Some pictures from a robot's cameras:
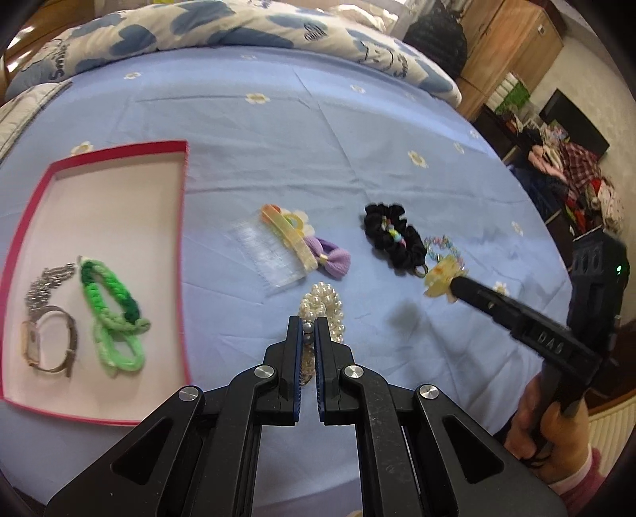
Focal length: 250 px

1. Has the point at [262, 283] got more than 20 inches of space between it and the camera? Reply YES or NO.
NO
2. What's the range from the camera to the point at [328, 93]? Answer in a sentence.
From the viewpoint of this photo, the point at [328, 93] is 18.4 inches away.
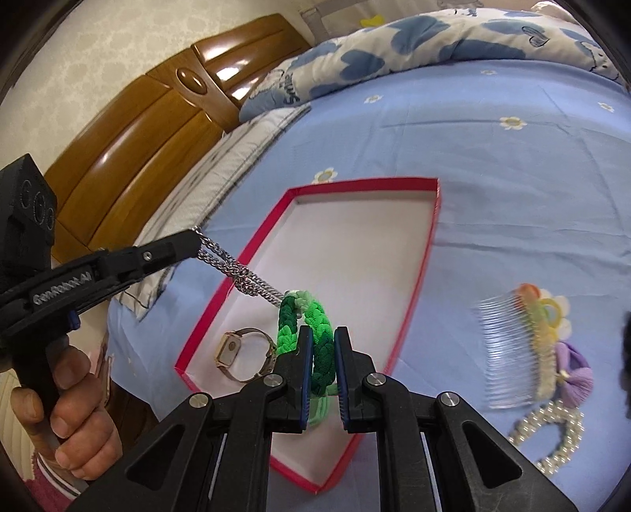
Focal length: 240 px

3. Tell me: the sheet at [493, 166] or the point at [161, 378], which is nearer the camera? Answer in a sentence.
Looking at the sheet at [493, 166] and the point at [161, 378], what sits nearer the lens is the sheet at [493, 166].
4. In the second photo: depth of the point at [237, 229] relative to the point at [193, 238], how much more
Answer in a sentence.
The front-to-back separation from the point at [193, 238] back to the point at [237, 229] is 9.9 inches.
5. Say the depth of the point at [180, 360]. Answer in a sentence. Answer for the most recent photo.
The camera is separated from the point at [180, 360] by 9.0 inches.
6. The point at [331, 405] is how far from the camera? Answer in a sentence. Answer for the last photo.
The depth of the point at [331, 405] is 6.3 inches.
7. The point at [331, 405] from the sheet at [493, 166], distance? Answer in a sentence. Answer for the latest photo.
The straight-line distance between the point at [331, 405] and the sheet at [493, 166] is 11.7 inches.
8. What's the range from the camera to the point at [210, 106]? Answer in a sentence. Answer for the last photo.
The distance from the camera to the point at [210, 106] is 30.8 inches.
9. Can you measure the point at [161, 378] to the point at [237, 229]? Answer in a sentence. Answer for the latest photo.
The point at [237, 229] lies at a distance from the point at [161, 378] of about 10.8 inches.
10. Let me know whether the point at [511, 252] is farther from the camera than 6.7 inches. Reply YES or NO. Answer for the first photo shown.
YES
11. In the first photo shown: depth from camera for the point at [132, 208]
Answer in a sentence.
The point at [132, 208] has a depth from the camera of 8.0 inches.
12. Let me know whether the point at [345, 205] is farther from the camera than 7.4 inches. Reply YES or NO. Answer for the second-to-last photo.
YES
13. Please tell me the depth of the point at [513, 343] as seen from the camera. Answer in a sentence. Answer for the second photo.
The depth of the point at [513, 343] is 4.8 inches.
